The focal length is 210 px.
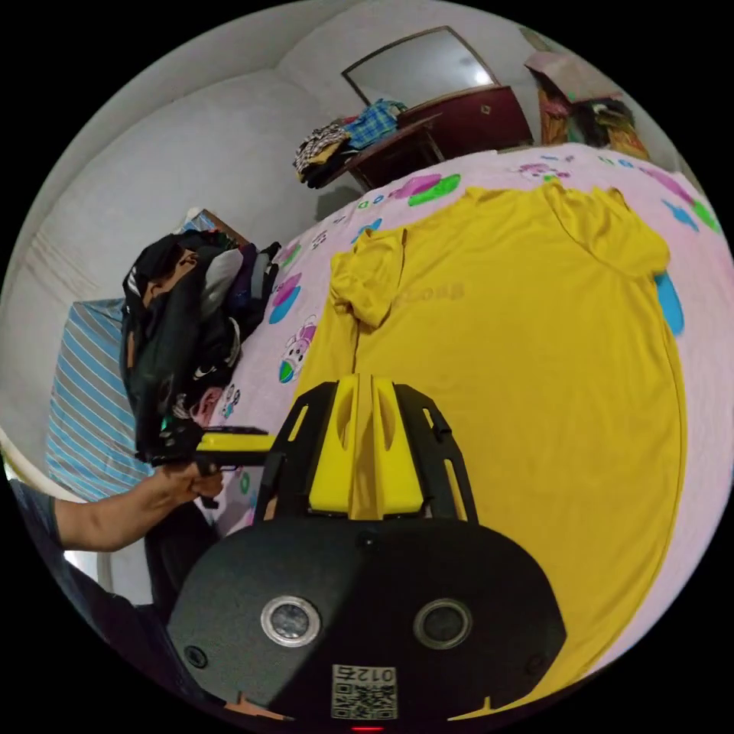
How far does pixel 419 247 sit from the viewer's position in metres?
0.31

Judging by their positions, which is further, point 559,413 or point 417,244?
point 417,244

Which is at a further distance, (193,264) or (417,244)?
(193,264)

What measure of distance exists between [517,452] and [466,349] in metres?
0.11

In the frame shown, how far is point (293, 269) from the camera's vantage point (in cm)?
72.5

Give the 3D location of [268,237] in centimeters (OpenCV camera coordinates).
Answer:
(-97.1, -133.8, 174.6)

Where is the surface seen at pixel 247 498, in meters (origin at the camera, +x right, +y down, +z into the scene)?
(-0.220, 0.231, 0.320)

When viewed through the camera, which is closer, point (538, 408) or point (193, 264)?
point (538, 408)

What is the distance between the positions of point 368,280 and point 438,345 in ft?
0.57

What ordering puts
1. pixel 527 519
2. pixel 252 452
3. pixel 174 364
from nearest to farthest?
pixel 527 519 → pixel 252 452 → pixel 174 364

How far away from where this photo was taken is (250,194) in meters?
1.47

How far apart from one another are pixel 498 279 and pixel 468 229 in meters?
0.12

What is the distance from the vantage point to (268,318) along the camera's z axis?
2.083 ft

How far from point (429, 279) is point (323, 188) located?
268.4 centimetres

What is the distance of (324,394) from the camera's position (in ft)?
0.33

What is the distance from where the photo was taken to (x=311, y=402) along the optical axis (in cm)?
9.6

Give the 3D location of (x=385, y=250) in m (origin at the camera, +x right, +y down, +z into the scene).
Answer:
(0.032, -0.212, 0.337)

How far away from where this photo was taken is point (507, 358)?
0.17 metres

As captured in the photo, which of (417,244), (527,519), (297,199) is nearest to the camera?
(527,519)

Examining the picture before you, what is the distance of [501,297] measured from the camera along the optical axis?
0.20 metres

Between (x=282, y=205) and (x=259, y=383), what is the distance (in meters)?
2.25

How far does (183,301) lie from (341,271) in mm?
517

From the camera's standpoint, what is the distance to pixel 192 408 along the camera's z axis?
0.58 m
